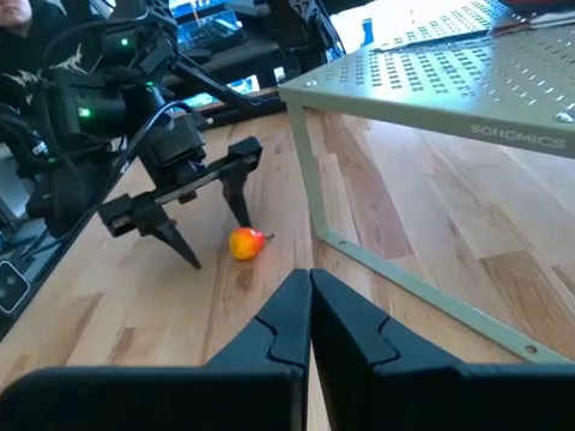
**Question:** If I exchange the positions of the small orange fruit located at x=247, y=238 and the black hoodie, which way does the small orange fruit located at x=247, y=238 travel in this photo, left or right?
**Answer:** Left

**Question:** Which way should the black hoodie be pushed to move it toward the middle of the photo, left or right?
**Answer:** Right

**Question:** Scanning the photo bottom row first and moving up, which gets encountered later, the black hoodie or the small orange fruit located at x=247, y=238?
**Answer:** The black hoodie

**Question:** Would a camera move just long enough to touch the small orange fruit located at x=247, y=238 be too short to touch the black hoodie?
**Answer:** Yes

